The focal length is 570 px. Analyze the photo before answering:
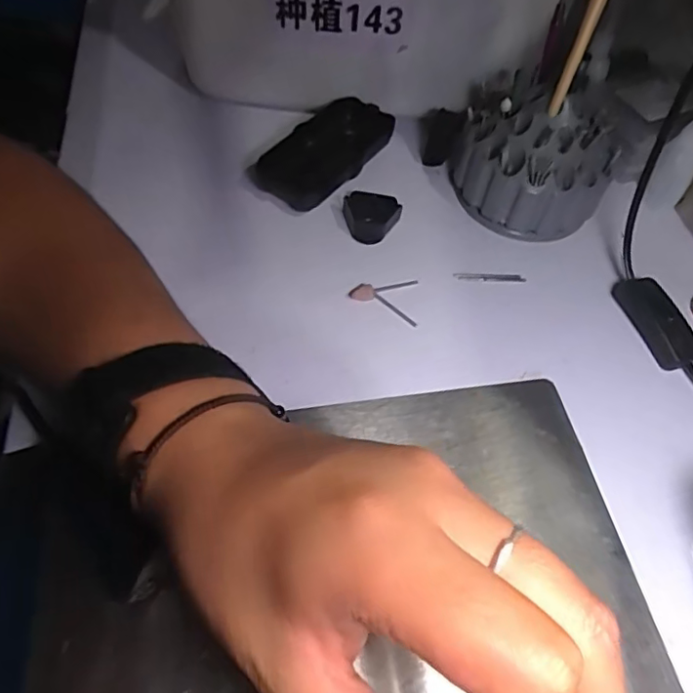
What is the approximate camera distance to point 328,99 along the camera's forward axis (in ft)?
1.395

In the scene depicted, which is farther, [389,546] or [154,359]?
[154,359]

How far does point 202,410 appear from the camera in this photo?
0.212 metres

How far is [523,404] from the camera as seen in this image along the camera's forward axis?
0.323 m

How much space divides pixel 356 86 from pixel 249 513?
1.144 ft

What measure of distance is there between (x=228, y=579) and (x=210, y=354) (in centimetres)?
10.3

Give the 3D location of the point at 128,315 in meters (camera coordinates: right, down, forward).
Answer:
(-0.090, -0.013, 0.237)

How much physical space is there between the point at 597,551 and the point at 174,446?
8.19 inches

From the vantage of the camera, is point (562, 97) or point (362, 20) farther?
point (362, 20)

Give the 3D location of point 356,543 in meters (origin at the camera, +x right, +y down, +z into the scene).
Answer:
(0.002, 0.046, 0.139)

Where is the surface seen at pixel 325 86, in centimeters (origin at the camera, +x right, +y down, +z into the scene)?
(-1.6, -19.7, 41.6)

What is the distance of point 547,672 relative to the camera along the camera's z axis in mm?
120

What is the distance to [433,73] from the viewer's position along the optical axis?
400 millimetres

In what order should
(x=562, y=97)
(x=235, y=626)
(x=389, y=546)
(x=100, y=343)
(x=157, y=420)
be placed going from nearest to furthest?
(x=389, y=546), (x=235, y=626), (x=157, y=420), (x=100, y=343), (x=562, y=97)

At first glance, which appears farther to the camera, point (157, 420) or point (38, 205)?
point (38, 205)

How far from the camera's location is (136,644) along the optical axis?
262 millimetres

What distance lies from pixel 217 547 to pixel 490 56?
1.224 ft

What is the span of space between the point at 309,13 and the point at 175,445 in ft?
1.007

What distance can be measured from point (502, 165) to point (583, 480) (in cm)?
19.4

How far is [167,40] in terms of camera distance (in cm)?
45.3

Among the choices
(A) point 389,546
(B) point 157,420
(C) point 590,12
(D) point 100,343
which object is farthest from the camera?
(C) point 590,12

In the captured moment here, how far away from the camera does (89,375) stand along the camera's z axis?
0.229m

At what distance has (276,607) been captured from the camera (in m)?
0.158
